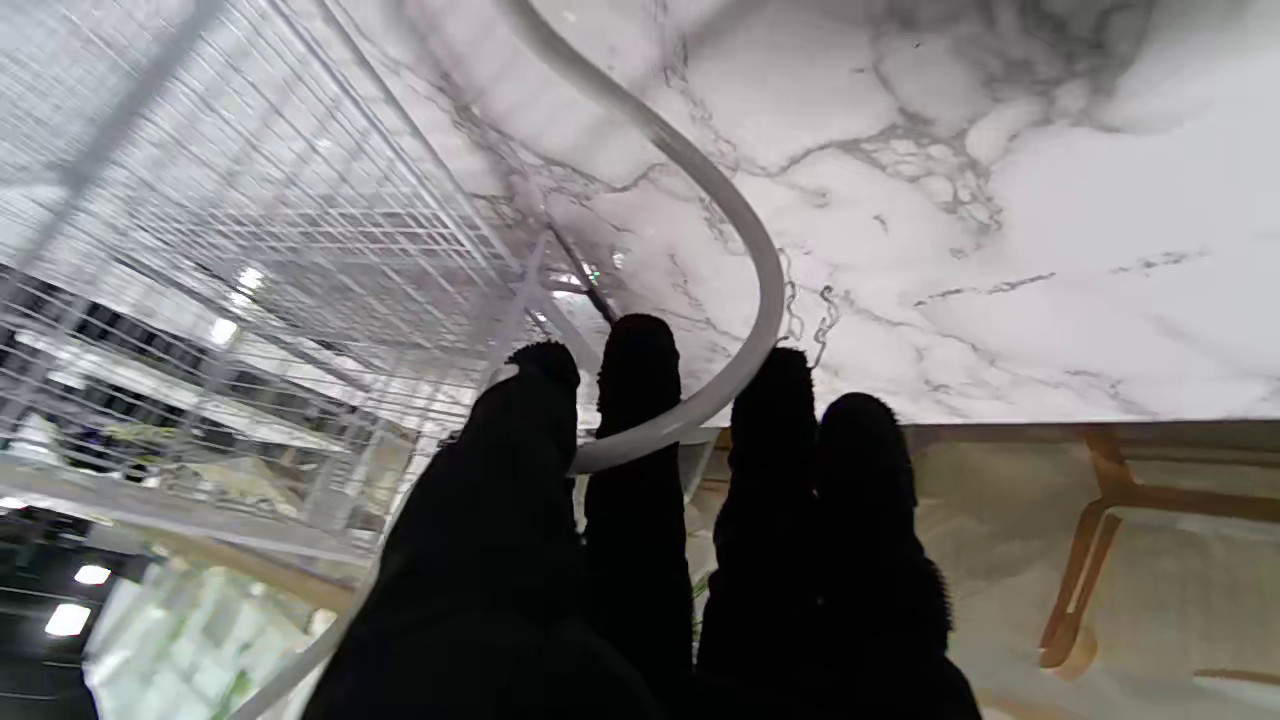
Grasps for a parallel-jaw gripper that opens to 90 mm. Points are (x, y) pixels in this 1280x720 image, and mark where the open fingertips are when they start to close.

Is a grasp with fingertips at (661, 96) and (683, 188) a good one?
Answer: Yes

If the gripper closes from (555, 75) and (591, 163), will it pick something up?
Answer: No

